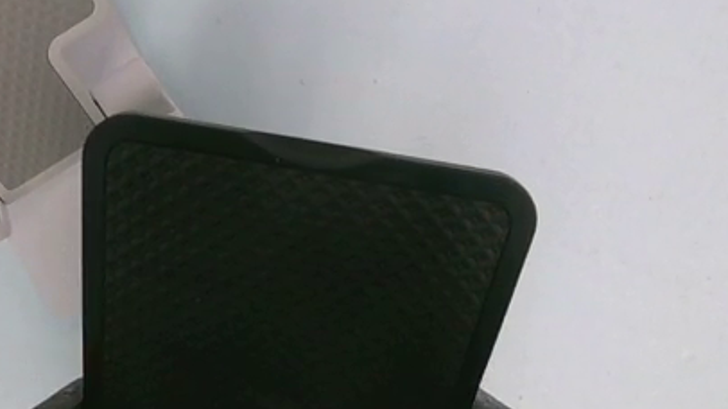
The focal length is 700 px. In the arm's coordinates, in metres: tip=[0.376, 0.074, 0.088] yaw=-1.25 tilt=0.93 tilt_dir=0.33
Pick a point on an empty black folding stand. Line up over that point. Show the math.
Empty black folding stand: pixel (302, 307)
Spot straight below the gripper: (271, 375)
Offset right in the image ≈ 0.007 m
Offset up in the image ≈ 0.014 m
Image right, in the arm's axes = (cos(yaw), sin(yaw)) = (cos(-1.25), sin(-1.25)) = (0.315, -0.949)
Image up, in the arm's axes = (-sin(yaw), cos(yaw)) = (0.949, 0.315)
Move = offset right × image right + offset up × image up = 0.007 × (0.315, -0.949) + 0.014 × (0.949, 0.315) = (0.015, -0.002) m
Target = tip + move = (0.376, 0.074) + (0.015, -0.002) = (0.391, 0.072) m
Length of the move = √(0.015² + (-0.002)²) = 0.015 m
Lined up already (within 0.02 m)? 0.015 < 0.02, so yes
